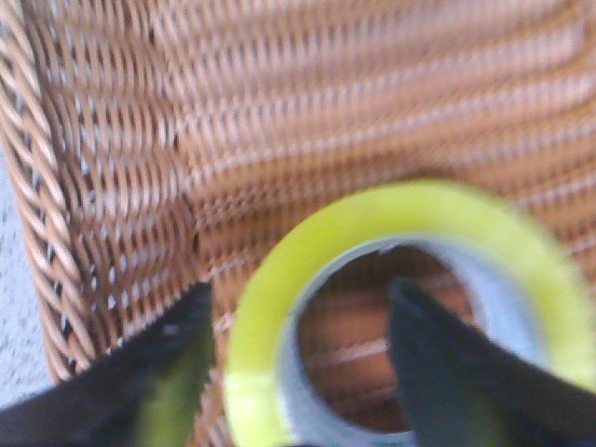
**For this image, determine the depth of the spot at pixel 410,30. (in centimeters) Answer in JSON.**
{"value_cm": 18.9}

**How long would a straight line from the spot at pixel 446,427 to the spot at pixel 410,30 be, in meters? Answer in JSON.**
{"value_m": 0.157}

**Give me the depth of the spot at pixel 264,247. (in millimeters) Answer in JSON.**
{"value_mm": 193}

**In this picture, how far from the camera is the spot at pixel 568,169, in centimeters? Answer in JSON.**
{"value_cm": 18.7}

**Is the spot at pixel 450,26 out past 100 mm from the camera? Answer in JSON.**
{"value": true}

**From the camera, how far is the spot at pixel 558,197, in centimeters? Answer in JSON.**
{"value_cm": 18.8}

